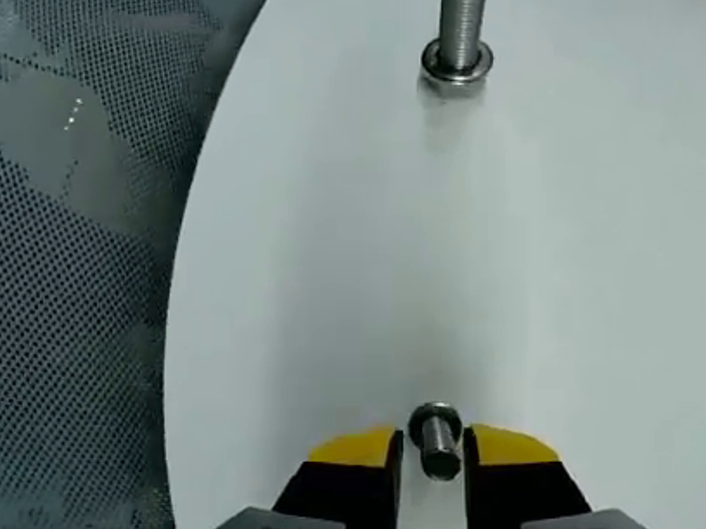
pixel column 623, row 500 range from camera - 10.5 centimeters.
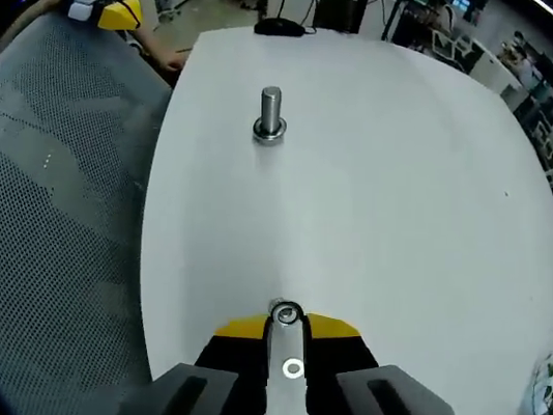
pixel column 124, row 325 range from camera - 16.9 centimeters.
